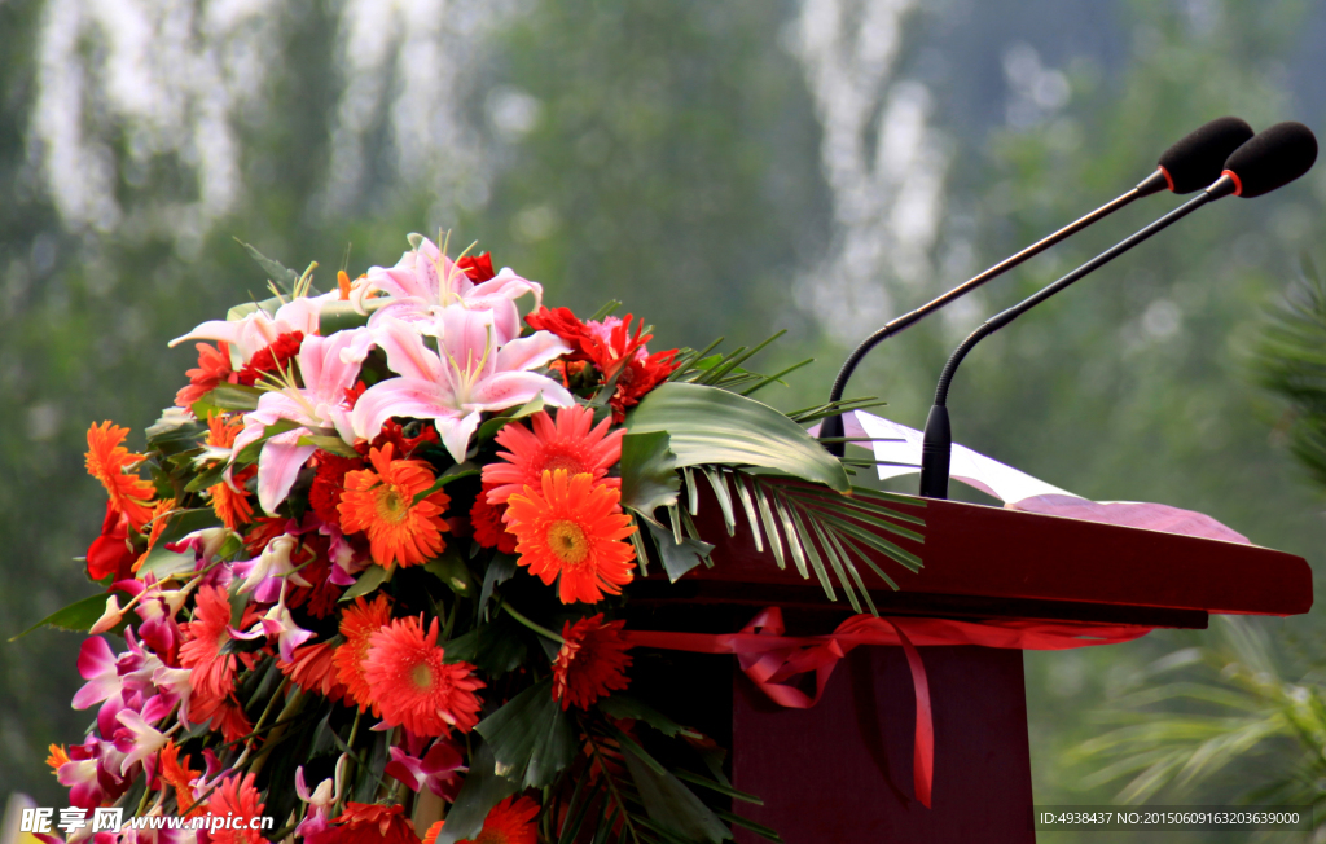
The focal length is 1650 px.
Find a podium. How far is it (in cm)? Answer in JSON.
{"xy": [969, 684], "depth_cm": 114.3}
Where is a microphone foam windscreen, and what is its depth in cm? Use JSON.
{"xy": [1203, 154], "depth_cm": 132.1}
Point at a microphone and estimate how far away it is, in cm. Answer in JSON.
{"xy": [1169, 172], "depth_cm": 132.7}
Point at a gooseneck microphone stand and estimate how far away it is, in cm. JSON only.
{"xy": [960, 291], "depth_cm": 118.8}
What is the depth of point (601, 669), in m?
0.913
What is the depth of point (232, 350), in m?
1.095
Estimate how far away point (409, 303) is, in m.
1.044
